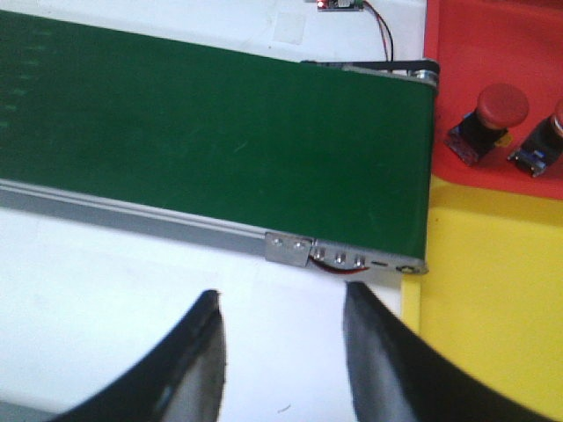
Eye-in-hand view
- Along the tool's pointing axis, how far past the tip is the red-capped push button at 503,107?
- 235 mm.
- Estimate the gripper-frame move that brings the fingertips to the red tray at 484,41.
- 206 mm to the right, 66 mm up, 384 mm forward.
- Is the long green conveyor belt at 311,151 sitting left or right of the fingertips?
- Right.
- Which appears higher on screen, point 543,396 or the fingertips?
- The fingertips.
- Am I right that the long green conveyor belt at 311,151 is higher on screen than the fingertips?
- Yes.
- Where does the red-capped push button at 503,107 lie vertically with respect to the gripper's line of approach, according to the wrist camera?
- 21 mm up.
